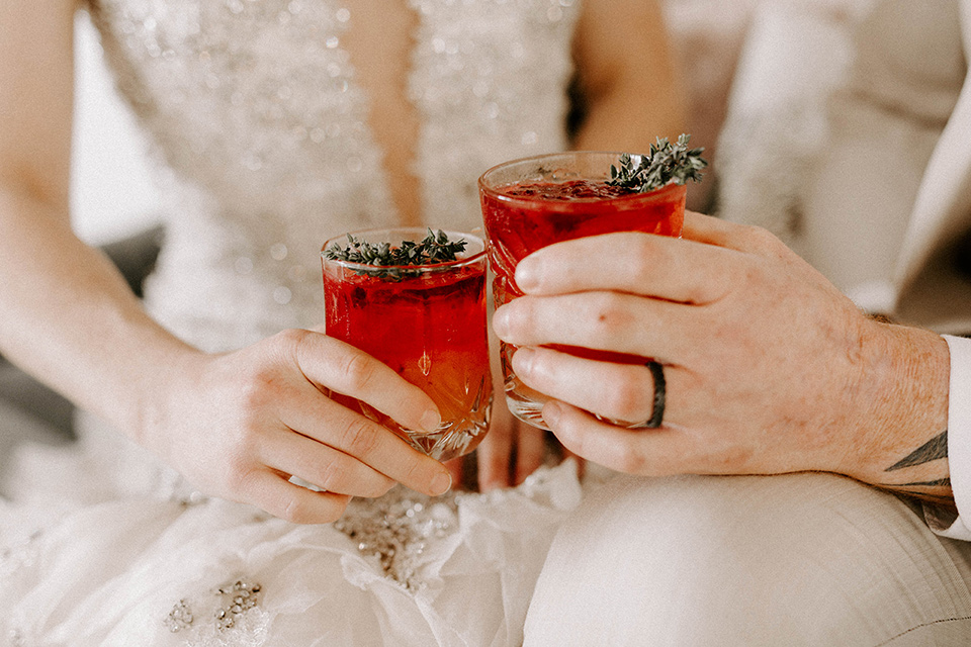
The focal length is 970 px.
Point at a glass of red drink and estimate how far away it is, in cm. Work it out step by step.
Location: (559, 217)
Edge pixels: (509, 407), (592, 153)
Size in pixels = √((592 − 509)² + (407 − 153)²) = 267 px
True size ≈ 9.6 cm
Depth = focal length × true size ÷ size in pixels = 970 × 9.6 ÷ 267 = 34.9 cm
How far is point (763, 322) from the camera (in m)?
0.33
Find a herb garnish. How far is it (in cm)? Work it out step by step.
Location: (398, 254)
Edge pixels: (327, 257), (464, 250)
Size in pixels = √((464 − 327)² + (257 − 250)²) = 137 px
True size ≈ 5.1 cm
Depth = focal length × true size ÷ size in pixels = 970 × 5.1 ÷ 137 = 36.1 cm
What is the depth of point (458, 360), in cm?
38.0
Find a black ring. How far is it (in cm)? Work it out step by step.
Location: (657, 394)
Edge pixels: (656, 428), (657, 363)
Size in pixels = √((657 − 656)² + (428 − 363)²) = 65 px
True size ≈ 2.2 cm
Depth = focal length × true size ÷ size in pixels = 970 × 2.2 ÷ 65 = 32.8 cm
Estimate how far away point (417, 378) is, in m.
0.37
